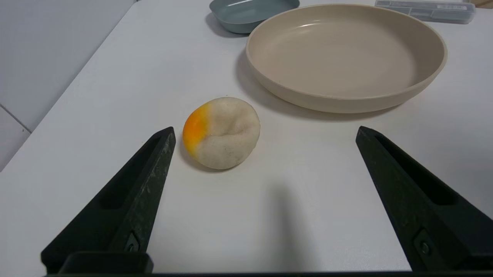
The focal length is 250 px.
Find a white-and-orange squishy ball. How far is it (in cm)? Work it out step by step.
Pixel: (222, 132)
Edge pixels: (197, 161), (247, 102)
Size in pixels = sqrt((247 - 197)^2 + (161 - 102)^2) = 77 px
Physical size ≈ 6.7 cm
Depth = focal length * physical size / size in pixels = 250 * 6.7 / 77 = 21.8 cm
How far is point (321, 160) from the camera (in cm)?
21.6
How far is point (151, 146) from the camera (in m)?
0.102
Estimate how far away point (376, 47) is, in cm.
31.3
